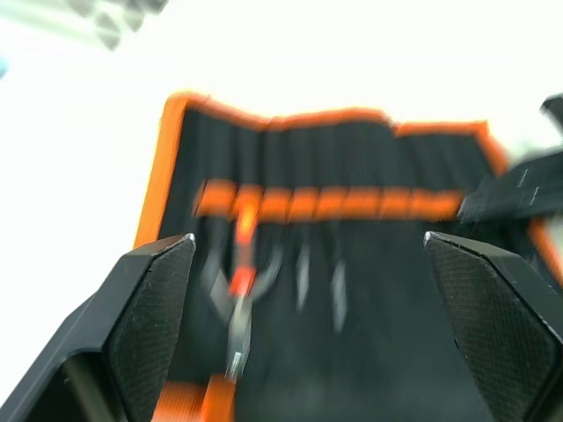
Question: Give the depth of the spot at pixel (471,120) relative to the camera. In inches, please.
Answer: 9.7 inches.

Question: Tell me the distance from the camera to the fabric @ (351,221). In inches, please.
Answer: 7.4 inches.

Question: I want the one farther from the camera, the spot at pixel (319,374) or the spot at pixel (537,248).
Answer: The spot at pixel (537,248).

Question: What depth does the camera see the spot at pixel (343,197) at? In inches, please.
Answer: 7.7 inches.

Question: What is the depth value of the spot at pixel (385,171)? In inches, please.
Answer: 8.2 inches.

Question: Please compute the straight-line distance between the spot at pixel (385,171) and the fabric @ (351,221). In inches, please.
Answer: 1.7 inches.

